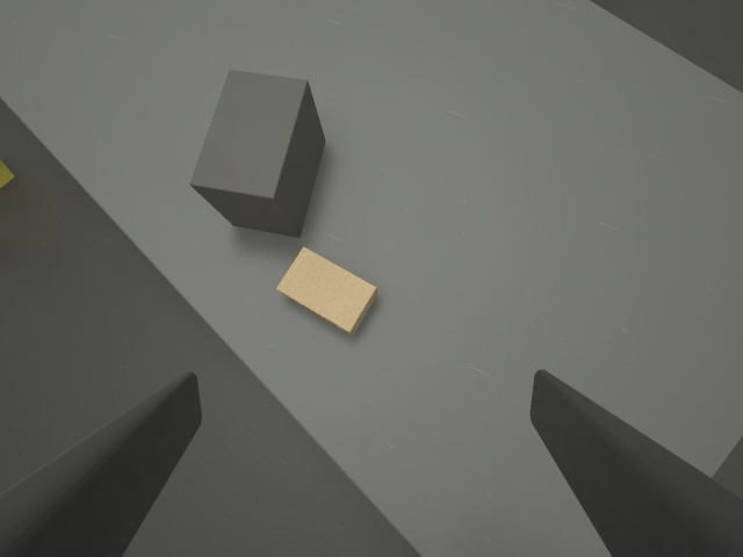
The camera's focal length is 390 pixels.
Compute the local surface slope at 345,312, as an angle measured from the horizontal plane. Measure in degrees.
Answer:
0
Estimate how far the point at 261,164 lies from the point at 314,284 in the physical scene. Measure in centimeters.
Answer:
11.7
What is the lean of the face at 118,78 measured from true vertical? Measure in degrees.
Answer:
90
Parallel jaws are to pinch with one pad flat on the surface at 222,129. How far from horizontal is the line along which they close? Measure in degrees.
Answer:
90
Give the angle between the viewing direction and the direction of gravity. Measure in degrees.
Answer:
15
